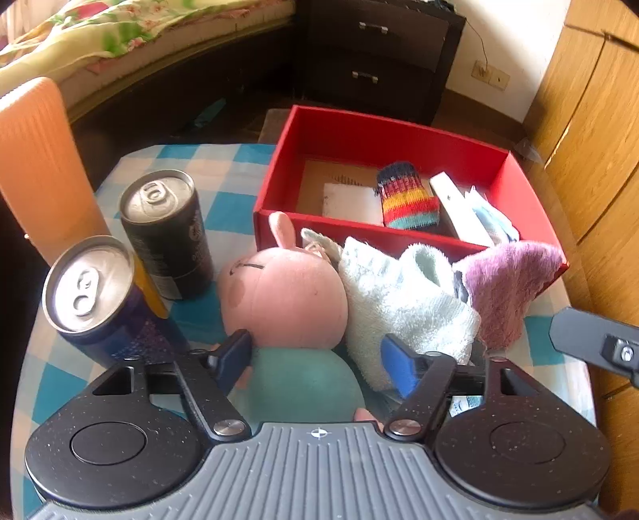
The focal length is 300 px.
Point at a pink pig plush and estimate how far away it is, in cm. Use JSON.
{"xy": [284, 293], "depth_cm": 15.1}
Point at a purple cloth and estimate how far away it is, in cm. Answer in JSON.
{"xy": [504, 277], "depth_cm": 17.9}
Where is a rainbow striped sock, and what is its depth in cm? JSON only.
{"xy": [409, 206], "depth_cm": 25.2}
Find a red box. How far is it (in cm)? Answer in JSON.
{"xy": [324, 134], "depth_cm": 32.3}
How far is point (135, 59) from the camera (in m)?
0.335
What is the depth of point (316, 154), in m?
0.344
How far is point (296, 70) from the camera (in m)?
0.906
